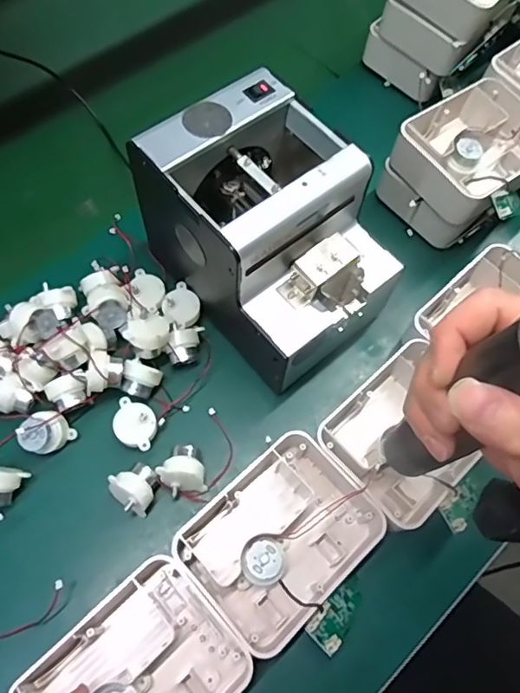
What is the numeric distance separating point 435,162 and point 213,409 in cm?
28.0

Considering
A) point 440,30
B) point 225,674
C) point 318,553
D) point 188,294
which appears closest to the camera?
point 225,674

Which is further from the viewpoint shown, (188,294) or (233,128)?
(188,294)

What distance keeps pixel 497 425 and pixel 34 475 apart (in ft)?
1.129

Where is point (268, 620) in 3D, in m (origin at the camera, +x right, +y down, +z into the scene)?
(0.006, 0.194, 0.373)

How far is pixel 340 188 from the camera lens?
14.42 inches

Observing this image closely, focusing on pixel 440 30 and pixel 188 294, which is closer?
pixel 188 294

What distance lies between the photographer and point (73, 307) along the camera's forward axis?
454mm

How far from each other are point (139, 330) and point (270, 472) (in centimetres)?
15.3

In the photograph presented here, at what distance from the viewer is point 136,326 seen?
0.415 m

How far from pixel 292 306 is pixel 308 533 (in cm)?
17.3

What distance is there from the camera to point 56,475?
41.0 centimetres

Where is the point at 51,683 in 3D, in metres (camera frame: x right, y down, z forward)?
(-0.138, 0.222, 0.349)

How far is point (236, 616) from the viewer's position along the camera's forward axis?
0.370 meters

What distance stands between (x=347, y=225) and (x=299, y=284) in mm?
71

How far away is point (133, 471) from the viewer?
1.292 ft

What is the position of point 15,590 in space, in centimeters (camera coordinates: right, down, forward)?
(-17.8, 17.7, 38.4)

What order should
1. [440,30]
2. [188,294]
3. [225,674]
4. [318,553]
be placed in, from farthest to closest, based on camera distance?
[440,30] → [188,294] → [318,553] → [225,674]

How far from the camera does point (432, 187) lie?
46.0cm

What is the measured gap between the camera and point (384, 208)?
526 mm

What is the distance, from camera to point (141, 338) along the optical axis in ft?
1.350

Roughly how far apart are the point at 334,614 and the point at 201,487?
12.8 cm

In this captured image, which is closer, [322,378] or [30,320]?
[30,320]
